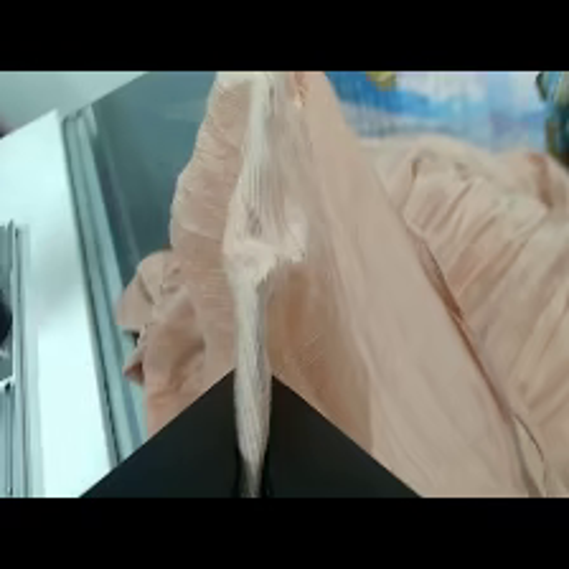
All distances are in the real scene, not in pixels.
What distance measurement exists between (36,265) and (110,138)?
0.280m

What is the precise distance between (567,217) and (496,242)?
5.6 centimetres

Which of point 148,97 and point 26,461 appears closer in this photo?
point 26,461

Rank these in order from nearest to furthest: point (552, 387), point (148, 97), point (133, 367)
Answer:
1. point (552, 387)
2. point (133, 367)
3. point (148, 97)

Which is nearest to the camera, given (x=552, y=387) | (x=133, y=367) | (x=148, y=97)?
(x=552, y=387)

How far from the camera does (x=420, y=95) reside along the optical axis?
0.691 meters

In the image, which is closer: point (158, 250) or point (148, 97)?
point (158, 250)

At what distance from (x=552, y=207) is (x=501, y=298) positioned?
9.1 centimetres

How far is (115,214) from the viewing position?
76.8cm

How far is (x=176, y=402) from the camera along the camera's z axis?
1.512 feet

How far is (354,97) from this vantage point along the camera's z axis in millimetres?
736

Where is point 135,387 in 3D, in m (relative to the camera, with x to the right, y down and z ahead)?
(-0.106, 0.069, 0.554)

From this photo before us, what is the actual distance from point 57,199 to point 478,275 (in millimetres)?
634

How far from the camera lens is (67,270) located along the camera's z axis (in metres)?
0.724

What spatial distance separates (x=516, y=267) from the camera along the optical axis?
430 millimetres

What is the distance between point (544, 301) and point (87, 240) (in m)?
0.544

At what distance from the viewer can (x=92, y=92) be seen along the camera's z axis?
112.4 centimetres

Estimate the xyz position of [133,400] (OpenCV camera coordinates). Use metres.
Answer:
(-0.107, 0.079, 0.546)

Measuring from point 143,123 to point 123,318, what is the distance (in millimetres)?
431

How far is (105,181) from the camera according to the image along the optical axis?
839 mm

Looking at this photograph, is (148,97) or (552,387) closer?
(552,387)

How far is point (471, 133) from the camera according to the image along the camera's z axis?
612mm

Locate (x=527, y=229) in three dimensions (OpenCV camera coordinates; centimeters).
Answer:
(21.1, -6.4, 43.9)
